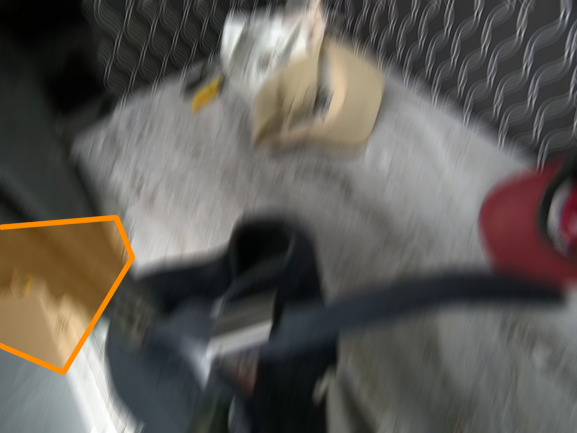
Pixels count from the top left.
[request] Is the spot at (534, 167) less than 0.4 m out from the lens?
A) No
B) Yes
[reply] A
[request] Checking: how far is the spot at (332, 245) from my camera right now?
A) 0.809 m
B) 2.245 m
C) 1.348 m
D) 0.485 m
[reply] D
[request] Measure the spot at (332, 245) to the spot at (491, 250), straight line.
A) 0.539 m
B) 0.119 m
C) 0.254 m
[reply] C
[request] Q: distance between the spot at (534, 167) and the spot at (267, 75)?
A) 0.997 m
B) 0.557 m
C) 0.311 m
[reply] B
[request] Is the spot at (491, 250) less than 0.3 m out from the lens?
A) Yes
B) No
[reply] B
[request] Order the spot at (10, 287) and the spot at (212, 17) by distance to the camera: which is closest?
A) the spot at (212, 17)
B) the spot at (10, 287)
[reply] B
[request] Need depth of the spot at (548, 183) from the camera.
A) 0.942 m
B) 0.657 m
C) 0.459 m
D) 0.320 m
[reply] C
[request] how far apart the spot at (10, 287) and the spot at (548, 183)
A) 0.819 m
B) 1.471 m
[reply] A
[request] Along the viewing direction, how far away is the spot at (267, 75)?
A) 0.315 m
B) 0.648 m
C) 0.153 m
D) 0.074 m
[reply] B
